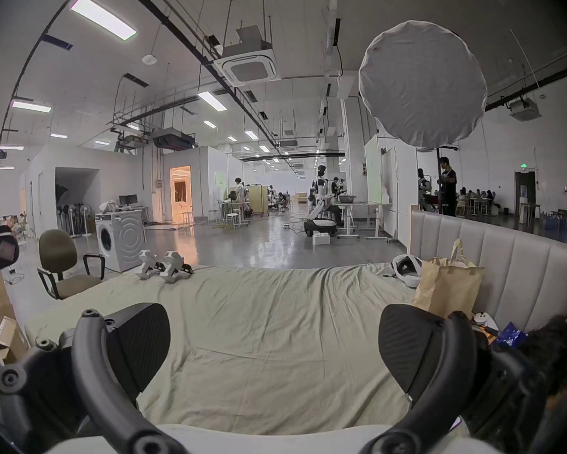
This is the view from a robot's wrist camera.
Q1. Say which is more distant from the camera: the spot at pixel 192,86 or the spot at pixel 258,127.
(A) the spot at pixel 258,127 (B) the spot at pixel 192,86
A1. A

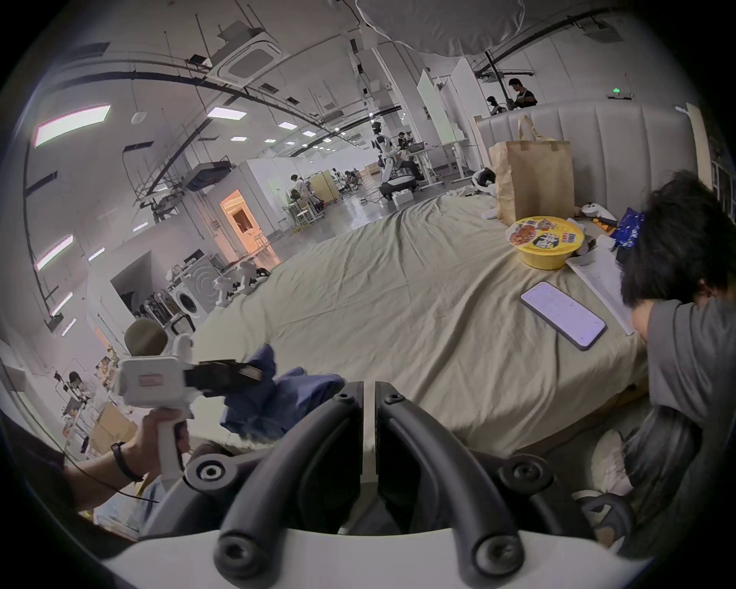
Q2. Say which is more distant from the camera: the spot at pixel 222,259 or the spot at pixel 454,465.
(A) the spot at pixel 222,259 (B) the spot at pixel 454,465
A2. A

